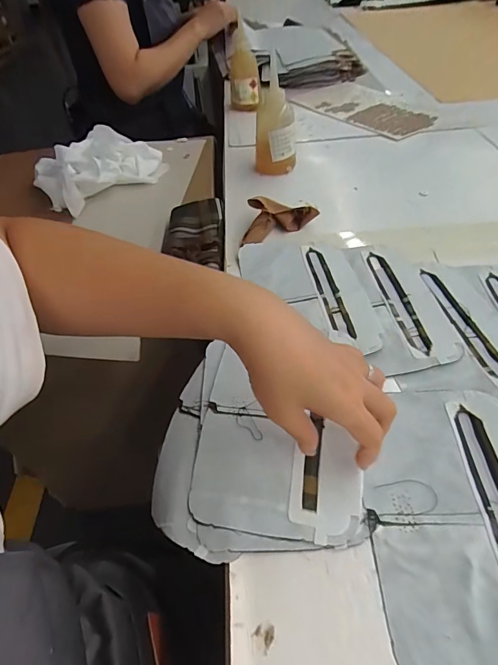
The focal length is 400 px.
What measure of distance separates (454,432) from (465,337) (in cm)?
11.3

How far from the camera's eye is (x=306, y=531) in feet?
0.92

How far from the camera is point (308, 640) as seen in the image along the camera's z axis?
241mm

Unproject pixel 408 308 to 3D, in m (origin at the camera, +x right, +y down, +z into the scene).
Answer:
(0.170, -0.026, 0.423)

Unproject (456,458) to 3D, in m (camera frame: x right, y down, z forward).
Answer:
(0.162, 0.098, 0.311)

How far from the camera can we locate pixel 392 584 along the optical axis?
260 millimetres

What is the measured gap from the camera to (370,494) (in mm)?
297

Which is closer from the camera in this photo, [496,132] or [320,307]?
[320,307]

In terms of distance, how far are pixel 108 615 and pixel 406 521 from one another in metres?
0.24

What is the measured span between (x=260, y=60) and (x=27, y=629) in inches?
40.88

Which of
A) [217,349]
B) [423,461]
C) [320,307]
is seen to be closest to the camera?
[423,461]

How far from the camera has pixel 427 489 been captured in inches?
11.70

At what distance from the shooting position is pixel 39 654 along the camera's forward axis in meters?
0.18

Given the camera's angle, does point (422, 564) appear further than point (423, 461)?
No

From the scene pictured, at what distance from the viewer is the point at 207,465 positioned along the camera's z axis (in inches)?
12.52

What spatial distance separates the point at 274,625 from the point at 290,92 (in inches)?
37.63

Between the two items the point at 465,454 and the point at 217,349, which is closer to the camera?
the point at 465,454

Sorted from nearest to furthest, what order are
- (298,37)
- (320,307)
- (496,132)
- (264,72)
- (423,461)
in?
(423,461), (320,307), (496,132), (264,72), (298,37)

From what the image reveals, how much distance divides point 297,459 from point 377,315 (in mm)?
186

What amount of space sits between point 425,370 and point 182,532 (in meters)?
0.25

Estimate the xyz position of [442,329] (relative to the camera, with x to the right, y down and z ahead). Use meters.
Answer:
(0.193, -0.003, 0.397)

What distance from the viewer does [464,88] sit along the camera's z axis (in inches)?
53.22

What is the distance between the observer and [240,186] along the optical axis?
2.004 ft
